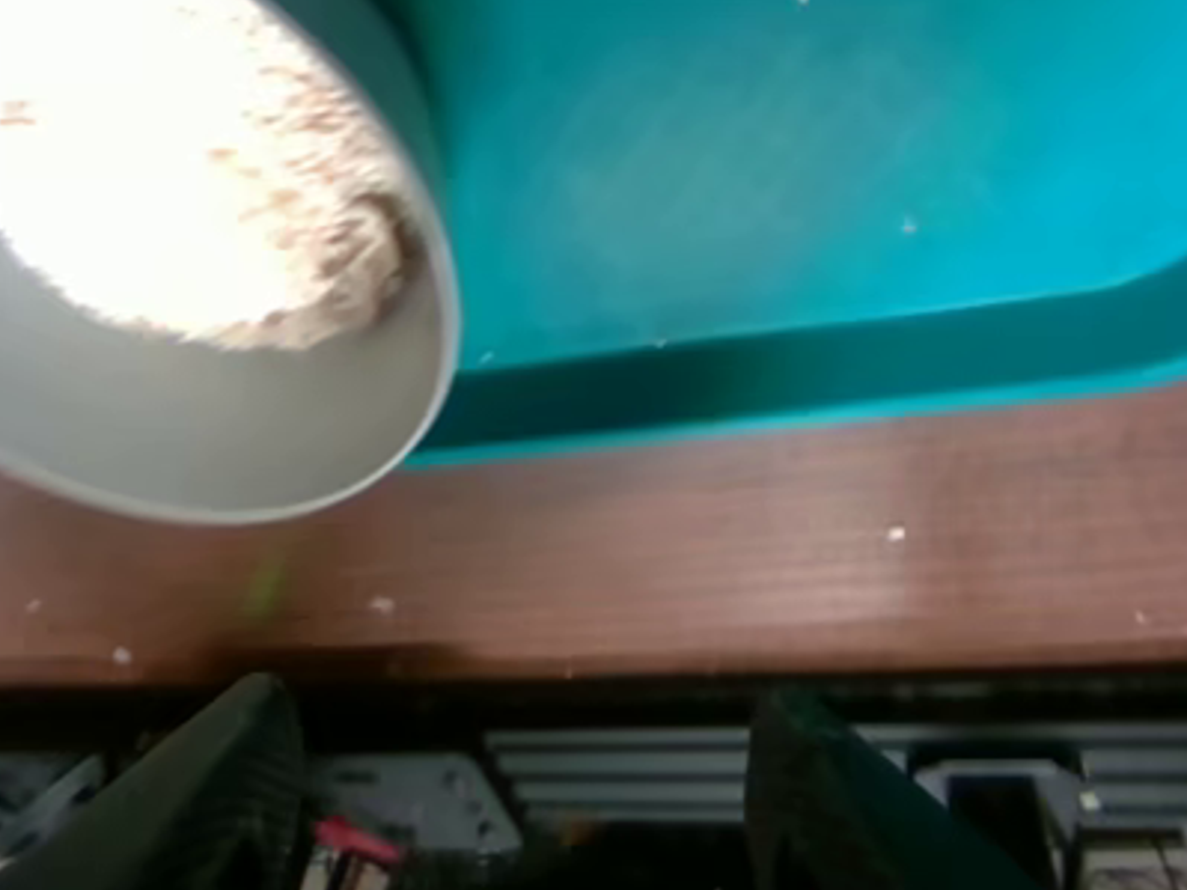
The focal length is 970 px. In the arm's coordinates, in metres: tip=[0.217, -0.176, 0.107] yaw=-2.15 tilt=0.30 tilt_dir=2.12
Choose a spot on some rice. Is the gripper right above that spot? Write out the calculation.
Rice: pixel (177, 159)
Where the gripper would land: (606, 165)
Offset right in the image: about -0.078 m
Offset up in the image: about 0.003 m
Image right, in the arm's axes = (cos(yaw), sin(yaw)) = (cos(-2.15), sin(-2.15)) = (-0.547, -0.837)
Image up, in the arm's axes = (-sin(yaw), cos(yaw)) = (0.837, -0.547)
Move = offset right * image right + offset up * image up = -0.078 * (-0.547, -0.837) + 0.003 * (0.837, -0.547) = (0.045, 0.064) m
New position = tip + move = (0.217, -0.176) + (0.045, 0.064) = (0.262, -0.112) m
Length of the move = sqrt(0.045^2 + 0.064^2) = 0.078 m
Lined up (within 0.02 m)? 0.078 >= 0.02, so no
